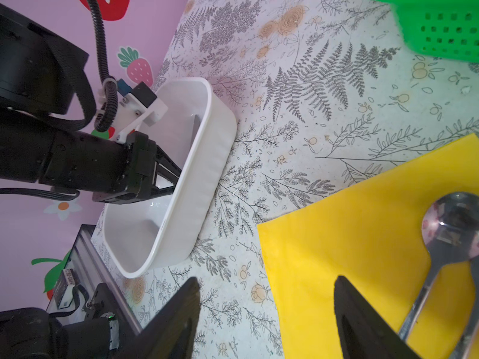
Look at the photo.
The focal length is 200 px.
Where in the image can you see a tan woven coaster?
The camera can't see the tan woven coaster from here.
At which pixel can you see the bright yellow square paper napkin, and how far away, in cm?
(372, 222), 17cm
Point to a silver-headed spoon, then give the depth in cm.
(460, 222), 13cm
